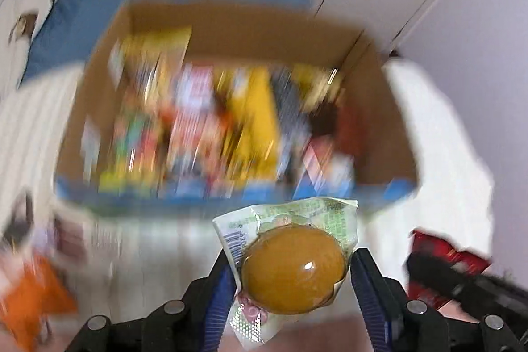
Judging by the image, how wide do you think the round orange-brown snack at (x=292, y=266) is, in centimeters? 4.2
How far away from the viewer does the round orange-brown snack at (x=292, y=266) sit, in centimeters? 9.9
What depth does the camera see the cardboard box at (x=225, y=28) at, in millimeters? 317
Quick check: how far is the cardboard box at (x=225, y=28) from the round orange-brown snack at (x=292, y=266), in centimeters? 33.1
